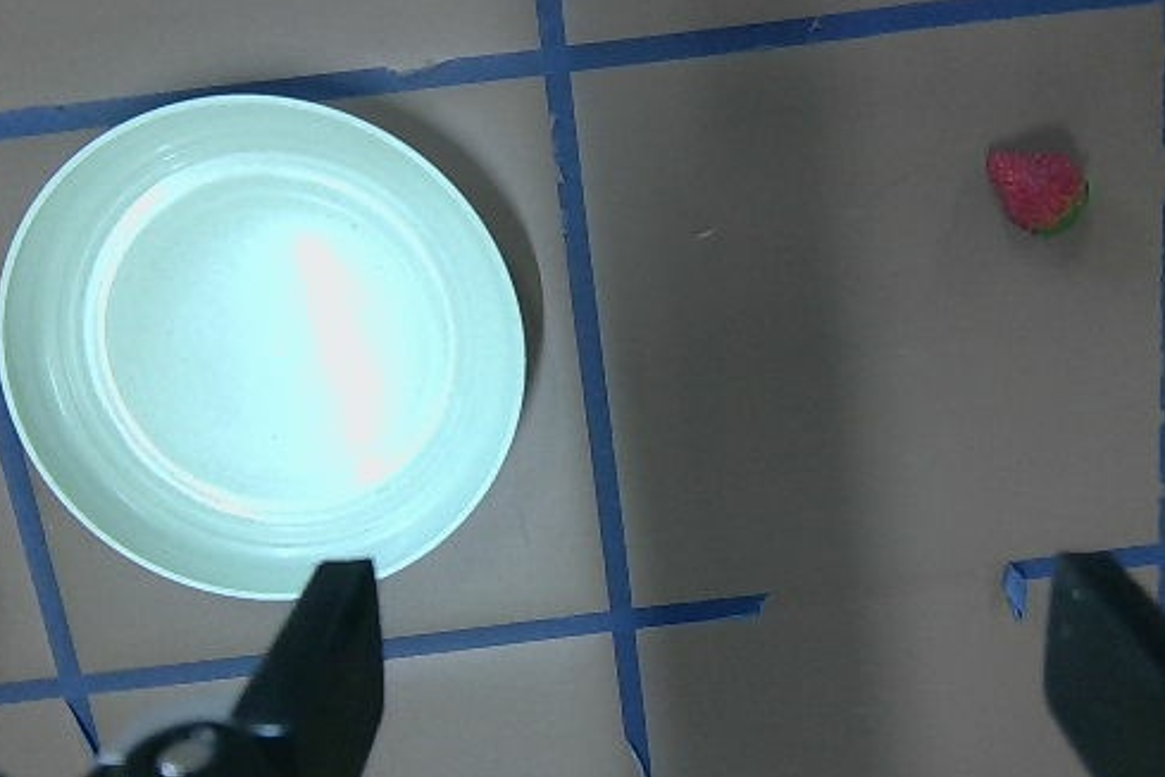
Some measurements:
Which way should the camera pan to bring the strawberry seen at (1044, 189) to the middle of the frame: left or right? right
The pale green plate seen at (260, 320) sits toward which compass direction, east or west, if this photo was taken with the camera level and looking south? east
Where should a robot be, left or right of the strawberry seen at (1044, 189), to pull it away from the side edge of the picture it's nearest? left
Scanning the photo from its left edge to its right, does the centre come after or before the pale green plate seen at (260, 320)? after
